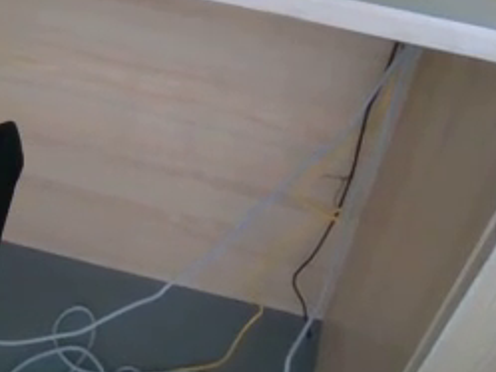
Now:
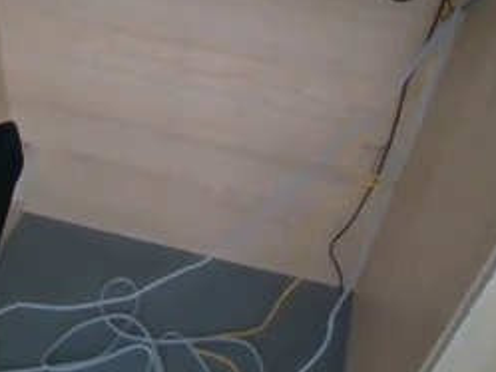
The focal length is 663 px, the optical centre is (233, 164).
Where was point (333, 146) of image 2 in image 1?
[294, 174]
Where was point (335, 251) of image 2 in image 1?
[299, 282]
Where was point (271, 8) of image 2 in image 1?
[222, 32]
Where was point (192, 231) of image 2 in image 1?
[152, 258]
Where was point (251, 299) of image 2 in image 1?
[214, 330]
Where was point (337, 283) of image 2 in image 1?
[302, 314]
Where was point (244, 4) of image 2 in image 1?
[192, 27]
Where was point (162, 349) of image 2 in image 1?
out of view
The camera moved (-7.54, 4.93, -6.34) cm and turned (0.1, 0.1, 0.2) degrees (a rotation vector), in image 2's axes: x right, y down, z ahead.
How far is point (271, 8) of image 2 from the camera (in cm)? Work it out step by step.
Same point in image 1: (222, 32)
Lens distortion: small
Corrected for the turn = (222, 32) rotated by (-0.1, -0.1, -0.2) degrees = (220, 33)
Disparity in x = 220 - 271 = -51 px
Pixels from centre = 220 - 233 = -13 px
Depth = (focal length * move right - pixels from centre * move ahead) / disparity = (663 * (-7.54) - (-13) * (-6.34)) / (-51) = (-4999.02 - 82.42) / (-51) = -5081.44 / (-51) = 99.6 cm
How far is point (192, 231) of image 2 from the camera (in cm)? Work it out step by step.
Same point in image 1: (152, 258)
Lens distortion: small
Corrected for the turn = (152, 258) rotated by (-0.1, -0.1, -0.2) degrees = (151, 259)
Disparity in x = 151 - 192 = -41 px
Pixels from centre = 151 - 233 = -82 px
Depth = (focal length * move right - pixels from centre * move ahead) / disparity = (663 * (-7.54) - (-82) * (-6.34)) / (-41) = (-4999.02 - 519.88) / (-41) = -5518.9 / (-41) = 134.6 cm
